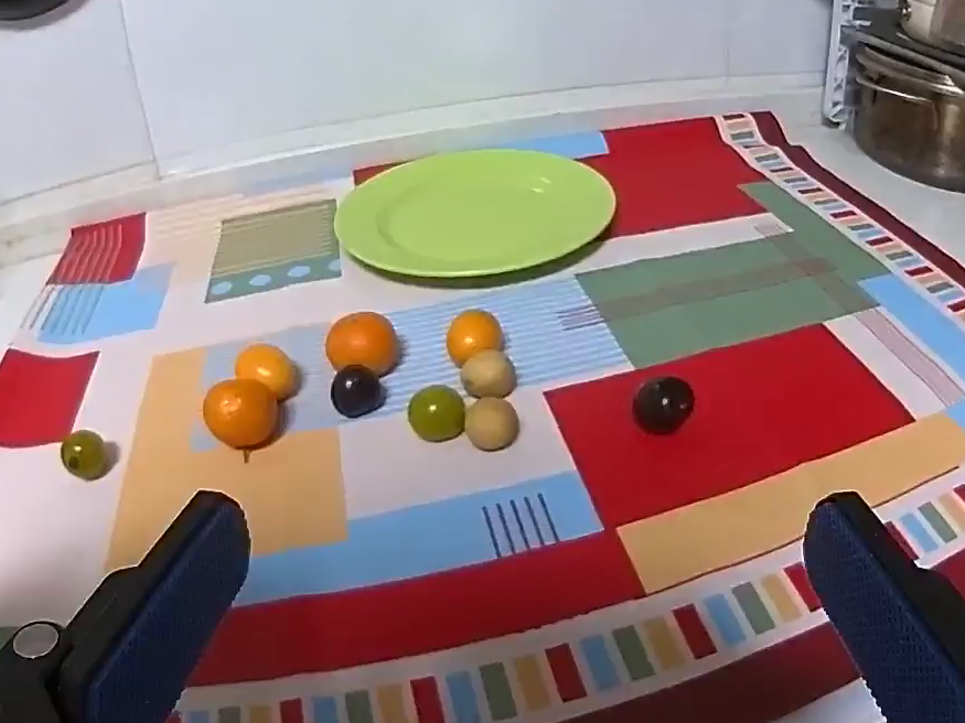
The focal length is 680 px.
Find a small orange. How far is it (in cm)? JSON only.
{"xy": [360, 338], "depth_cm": 36.5}
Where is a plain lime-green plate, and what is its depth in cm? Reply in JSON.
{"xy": [494, 209], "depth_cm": 54.1}
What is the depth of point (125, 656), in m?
0.063
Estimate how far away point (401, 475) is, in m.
0.315
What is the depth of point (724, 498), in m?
0.293
